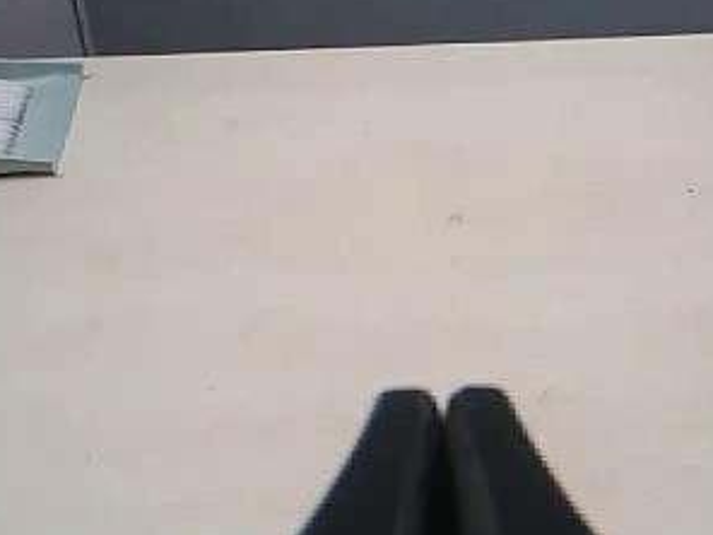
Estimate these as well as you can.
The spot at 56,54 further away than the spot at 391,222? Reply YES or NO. YES.
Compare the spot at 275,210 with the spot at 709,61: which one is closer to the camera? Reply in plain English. Of the spot at 709,61 and the spot at 275,210, the one nearer the lens is the spot at 275,210.
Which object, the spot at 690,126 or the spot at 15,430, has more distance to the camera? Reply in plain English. Between the spot at 690,126 and the spot at 15,430, the object deeper in the scene is the spot at 690,126.
